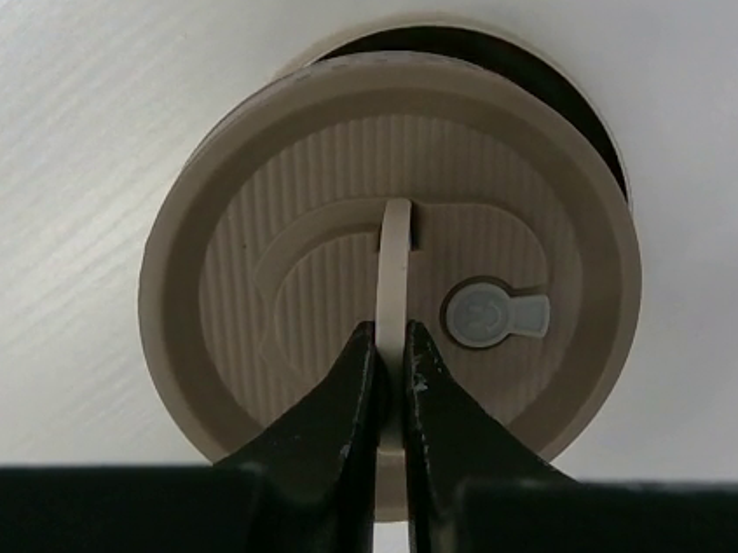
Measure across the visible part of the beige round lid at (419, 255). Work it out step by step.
Physical size ≈ 10.9 cm
Edge pixels: (145, 257), (637, 254)
Apparent size = √((637 - 145)² + (257 - 254)²) = 492 px
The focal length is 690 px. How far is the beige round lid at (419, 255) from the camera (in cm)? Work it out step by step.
Depth = focal length × physical size / apparent size = 690 × 10.9 / 492 = 15.3 cm
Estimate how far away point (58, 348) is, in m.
0.229
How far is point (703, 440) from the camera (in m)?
0.255
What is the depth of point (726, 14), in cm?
22.6
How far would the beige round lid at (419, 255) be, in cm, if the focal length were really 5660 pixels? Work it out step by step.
Depth = focal length × physical size / apparent size = 5660 × 10.9 / 492 = 125.4 cm
